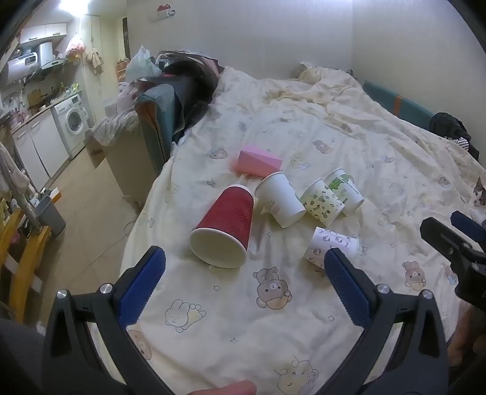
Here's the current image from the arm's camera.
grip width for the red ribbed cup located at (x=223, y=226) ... 7.3 cm.
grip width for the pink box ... 6.1 cm.
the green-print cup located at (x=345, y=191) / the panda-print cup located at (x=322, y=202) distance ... 6.5 cm.
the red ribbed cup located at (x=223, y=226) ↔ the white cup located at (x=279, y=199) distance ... 11.6 cm.
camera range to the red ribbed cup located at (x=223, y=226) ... 24.0 cm.
